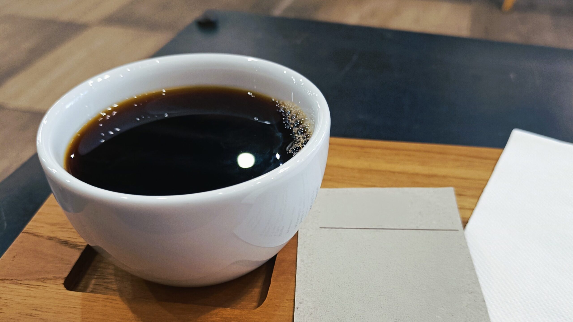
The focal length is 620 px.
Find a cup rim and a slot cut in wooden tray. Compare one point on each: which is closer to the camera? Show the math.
Cup rim: at (219, 192), depth ~ 17.9 cm
Slot cut in wooden tray: at (139, 288), depth ~ 22.4 cm
Comparison: 17.9 < 22.4
Answer: cup rim
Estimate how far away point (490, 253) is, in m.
0.237
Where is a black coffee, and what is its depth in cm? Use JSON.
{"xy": [186, 141], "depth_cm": 23.4}
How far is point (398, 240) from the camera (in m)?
0.239
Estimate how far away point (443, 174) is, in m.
0.278
